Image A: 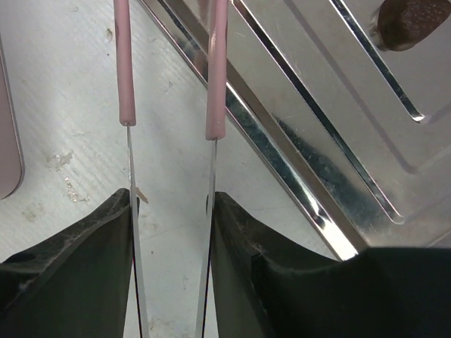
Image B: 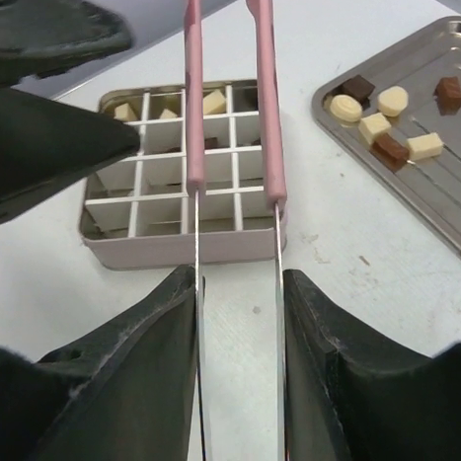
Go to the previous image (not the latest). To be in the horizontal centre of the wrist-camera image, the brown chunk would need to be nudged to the left.
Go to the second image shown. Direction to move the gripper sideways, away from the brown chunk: left.
